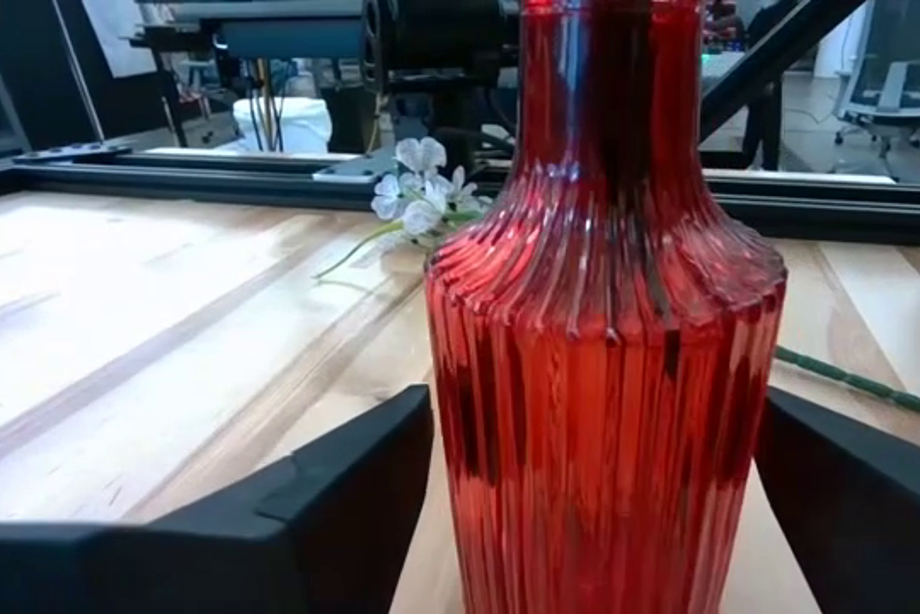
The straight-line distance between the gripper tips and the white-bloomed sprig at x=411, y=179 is 28 centimeters.
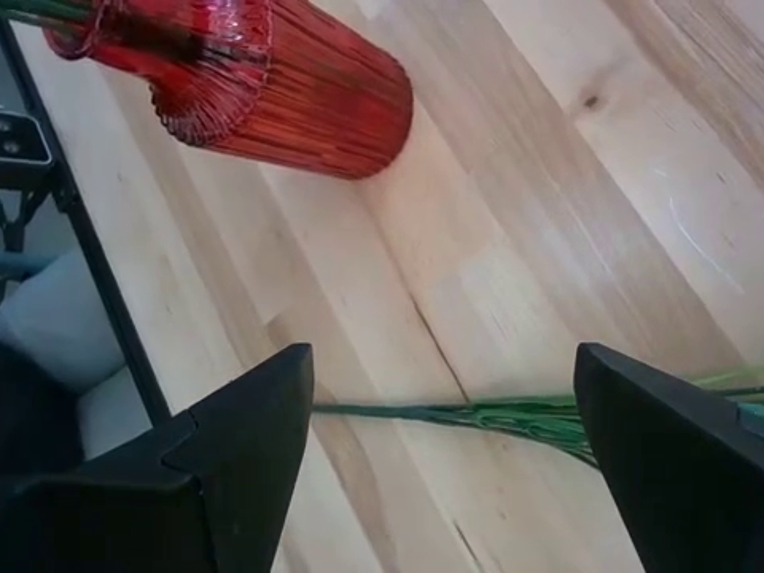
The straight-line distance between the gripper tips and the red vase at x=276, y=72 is 11 centimeters.
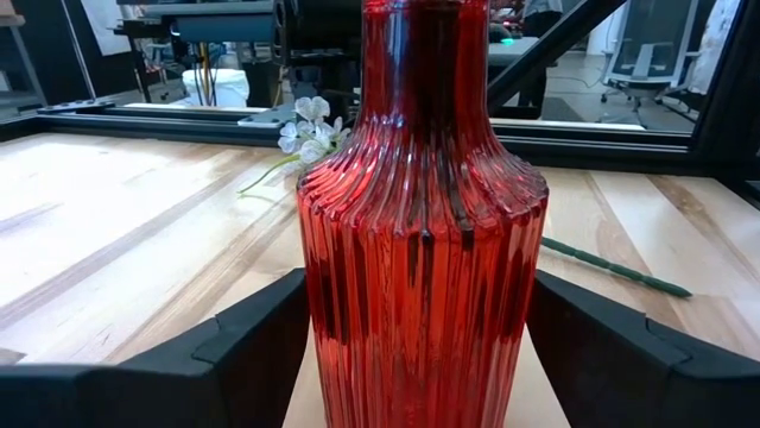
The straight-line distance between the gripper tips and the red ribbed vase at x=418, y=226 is 4 centimeters.
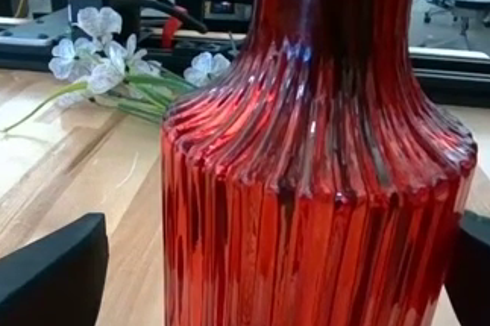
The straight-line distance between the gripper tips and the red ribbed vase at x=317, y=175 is 4 centimeters.
